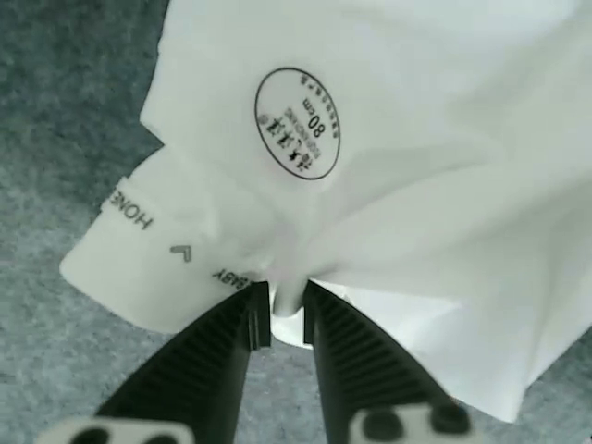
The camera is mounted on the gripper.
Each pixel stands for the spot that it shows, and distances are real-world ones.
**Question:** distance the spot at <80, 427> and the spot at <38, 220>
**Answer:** ~77 millimeters

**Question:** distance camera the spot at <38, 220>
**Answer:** ~135 millimeters

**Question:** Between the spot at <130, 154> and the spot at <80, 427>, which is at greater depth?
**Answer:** the spot at <130, 154>

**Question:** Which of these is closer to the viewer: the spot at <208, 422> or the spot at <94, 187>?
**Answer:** the spot at <208, 422>

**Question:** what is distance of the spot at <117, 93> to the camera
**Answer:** ~122 millimeters

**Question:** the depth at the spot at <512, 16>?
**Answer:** ~131 millimeters

